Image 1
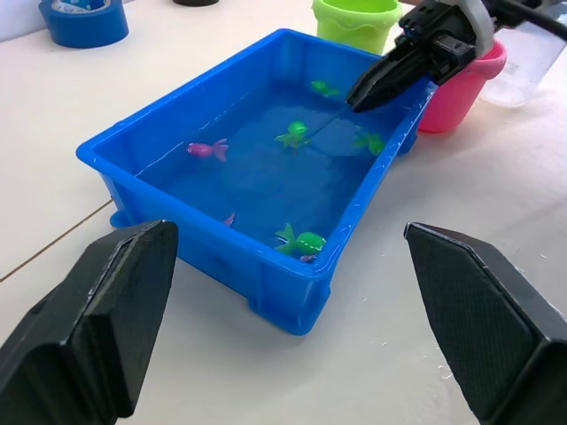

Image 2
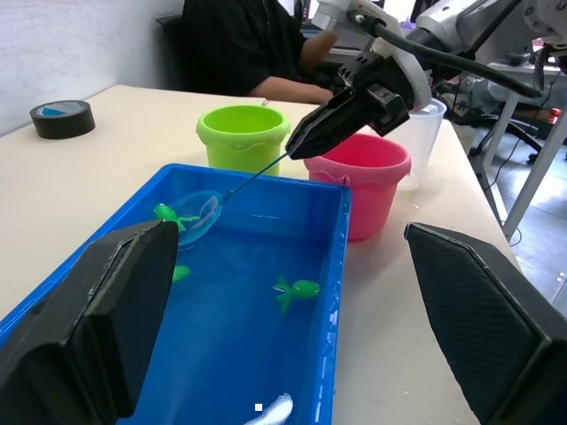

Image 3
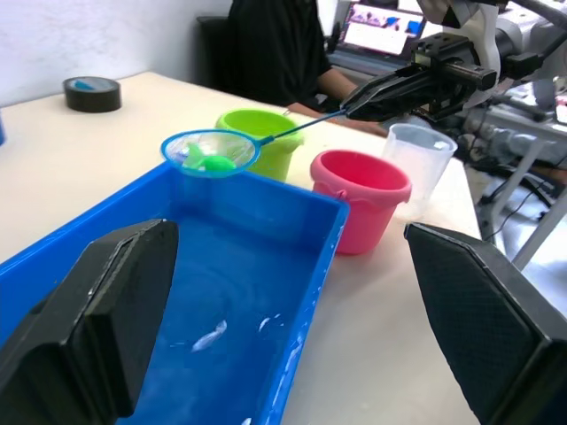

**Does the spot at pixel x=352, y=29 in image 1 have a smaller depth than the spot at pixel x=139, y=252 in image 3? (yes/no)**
No.

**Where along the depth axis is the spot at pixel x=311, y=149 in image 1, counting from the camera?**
34.3 cm.

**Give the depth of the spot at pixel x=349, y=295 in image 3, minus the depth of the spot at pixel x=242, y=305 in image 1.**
9.5 cm.

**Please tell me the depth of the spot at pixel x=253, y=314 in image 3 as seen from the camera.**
29.3 cm.

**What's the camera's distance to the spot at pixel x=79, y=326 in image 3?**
5.5 cm.

